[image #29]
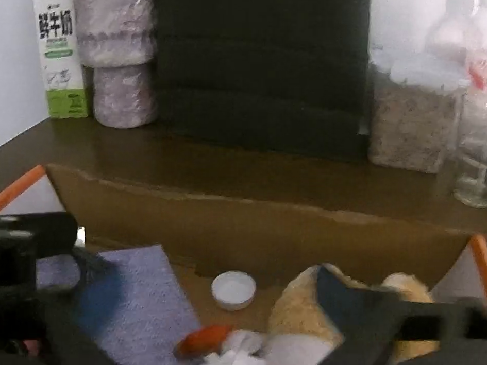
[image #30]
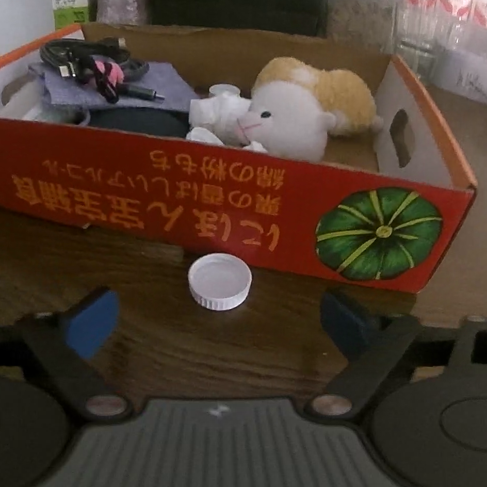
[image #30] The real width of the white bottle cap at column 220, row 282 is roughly 3.1 cm.
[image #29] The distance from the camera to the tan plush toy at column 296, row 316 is 18.8 cm.
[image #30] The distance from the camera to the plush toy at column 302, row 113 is 24.9 cm.
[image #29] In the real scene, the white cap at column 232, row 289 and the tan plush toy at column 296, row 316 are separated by 8.0 cm, point to point.
